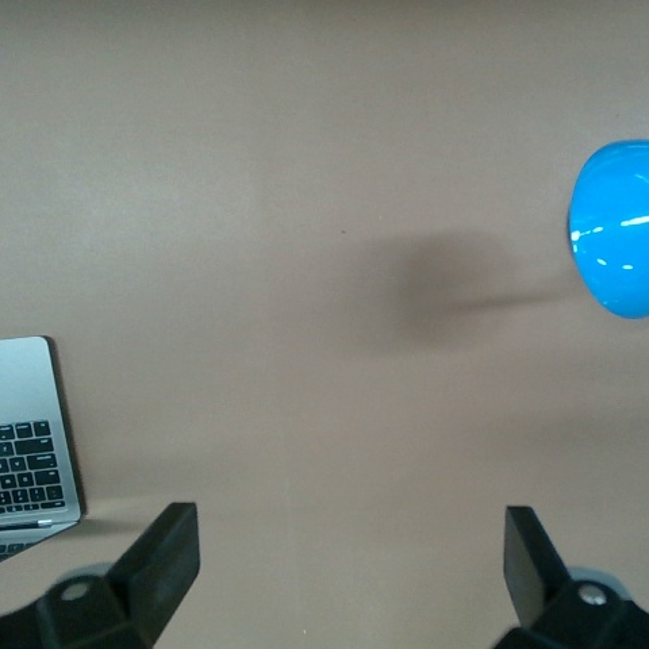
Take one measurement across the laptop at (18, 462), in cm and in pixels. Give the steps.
Physical span ≈ 24.1 cm
Edge pixels: (18, 338), (18, 550)
Span in pixels = 550 − 338 = 212 px
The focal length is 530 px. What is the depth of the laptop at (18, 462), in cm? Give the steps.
Distance from the camera = focal length × physical span / span in pixels = 530 × 24.1 / 212 = 60.2 cm
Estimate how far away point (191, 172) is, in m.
0.54
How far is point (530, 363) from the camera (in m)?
0.58
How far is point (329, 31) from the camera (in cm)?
52.9
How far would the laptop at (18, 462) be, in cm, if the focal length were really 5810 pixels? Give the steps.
Distance from the camera = focal length × physical span / span in pixels = 5810 × 24.1 / 212 = 660.5 cm
